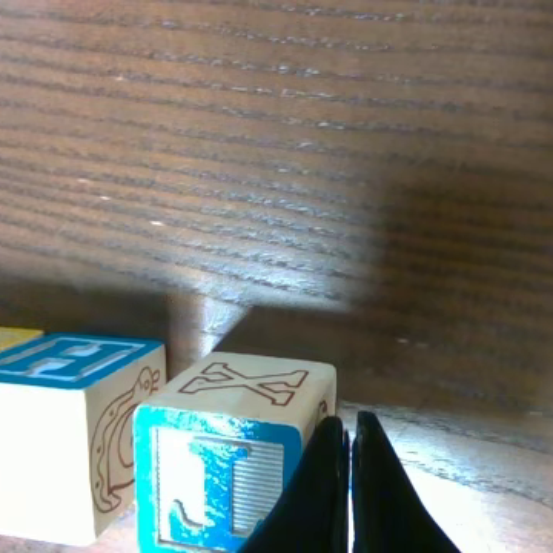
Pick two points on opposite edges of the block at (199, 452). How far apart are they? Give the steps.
Real size: about 2.9 cm
Edges: (135, 454), (302, 450)
Apparent size = sqrt((302 - 135)^2 + (454 - 450)^2) = 167 px
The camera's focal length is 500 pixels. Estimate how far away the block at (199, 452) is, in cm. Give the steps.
Distance from the camera = focal length * real size / apparent size = 500 * 2.9 / 167 = 8.7 cm
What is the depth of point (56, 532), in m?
0.091
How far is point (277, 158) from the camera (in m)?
0.103
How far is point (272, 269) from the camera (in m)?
0.107
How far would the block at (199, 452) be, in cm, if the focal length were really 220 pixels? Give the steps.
Distance from the camera = focal length * real size / apparent size = 220 * 2.9 / 167 = 3.8 cm
